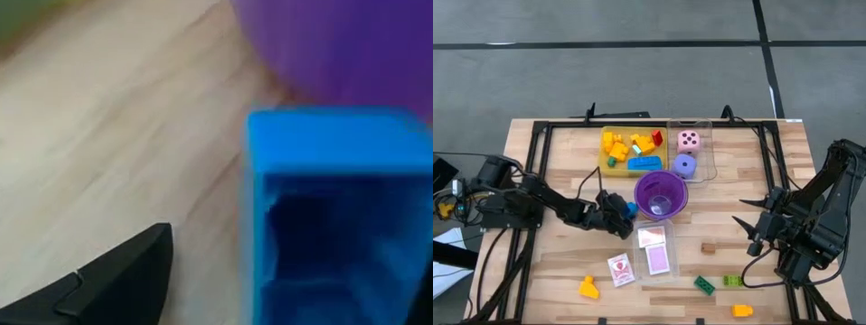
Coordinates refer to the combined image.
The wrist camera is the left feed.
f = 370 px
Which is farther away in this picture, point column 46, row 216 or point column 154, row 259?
point column 46, row 216
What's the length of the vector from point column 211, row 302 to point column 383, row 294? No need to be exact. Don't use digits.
five centimetres
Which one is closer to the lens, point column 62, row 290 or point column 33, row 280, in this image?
point column 62, row 290
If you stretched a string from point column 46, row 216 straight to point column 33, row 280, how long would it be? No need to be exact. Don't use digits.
two centimetres
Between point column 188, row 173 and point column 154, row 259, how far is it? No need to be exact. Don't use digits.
four centimetres
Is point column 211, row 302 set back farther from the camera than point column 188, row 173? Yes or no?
no
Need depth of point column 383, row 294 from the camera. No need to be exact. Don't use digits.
eight centimetres
